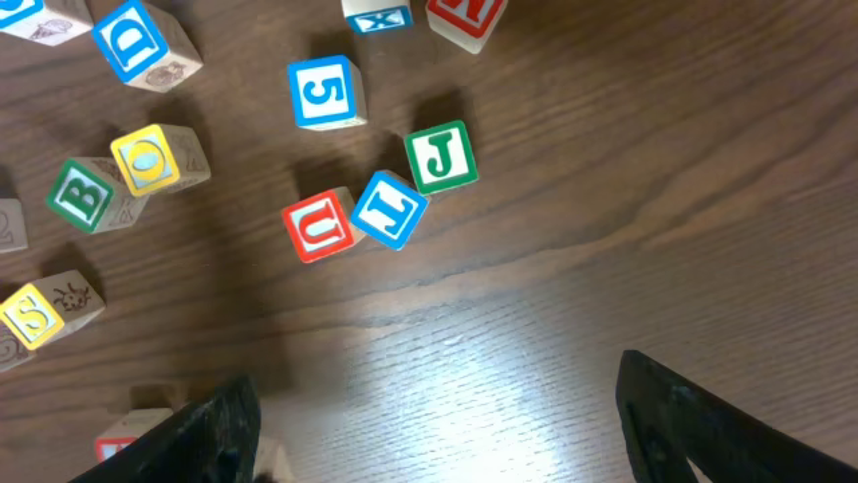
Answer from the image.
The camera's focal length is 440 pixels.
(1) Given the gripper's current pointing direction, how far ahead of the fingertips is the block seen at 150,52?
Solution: About 15.5 centimetres.
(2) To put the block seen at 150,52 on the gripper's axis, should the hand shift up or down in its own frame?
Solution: Up.
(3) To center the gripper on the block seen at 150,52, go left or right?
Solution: Left.
